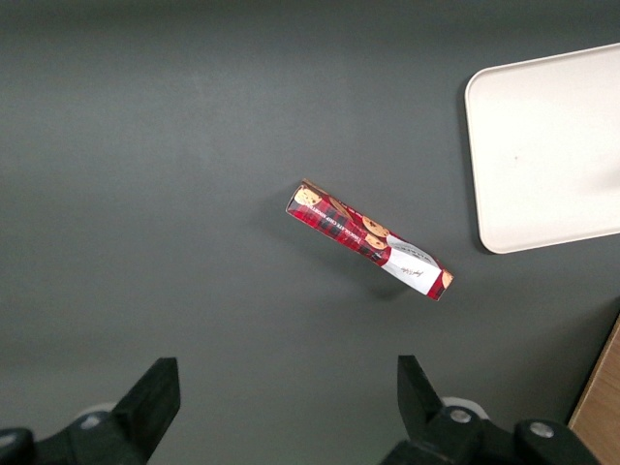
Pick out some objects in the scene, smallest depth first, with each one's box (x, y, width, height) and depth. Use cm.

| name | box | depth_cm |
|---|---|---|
| red cookie box | [287, 179, 165, 121] | 46.9 |
| white tray | [465, 44, 155, 209] | 53.7 |

